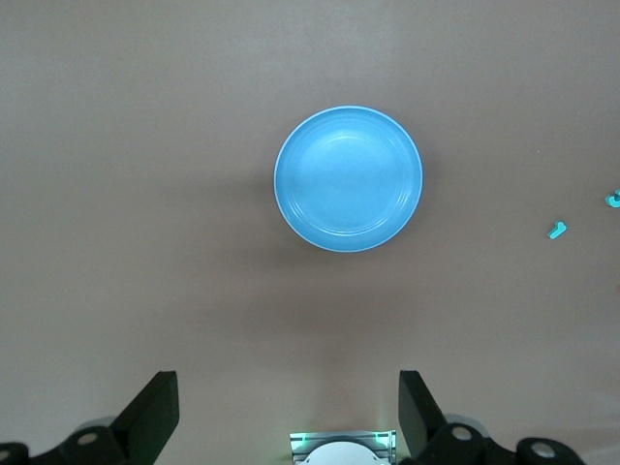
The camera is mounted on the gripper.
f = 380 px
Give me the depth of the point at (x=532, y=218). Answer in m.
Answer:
About 0.539 m.
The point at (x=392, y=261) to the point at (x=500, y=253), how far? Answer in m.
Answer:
About 0.160 m.
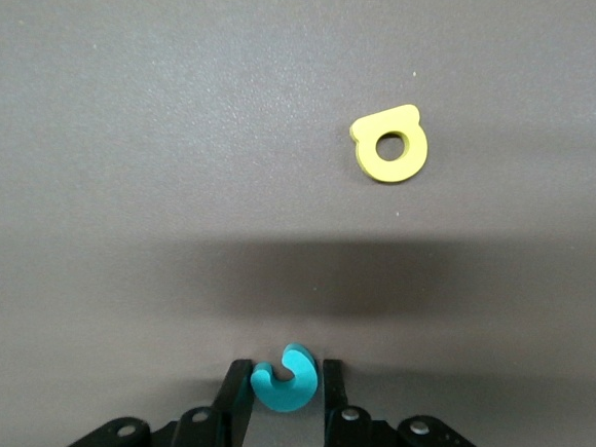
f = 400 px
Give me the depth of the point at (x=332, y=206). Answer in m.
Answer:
About 0.149 m.
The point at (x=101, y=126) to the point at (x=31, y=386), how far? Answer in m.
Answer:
About 0.105 m.
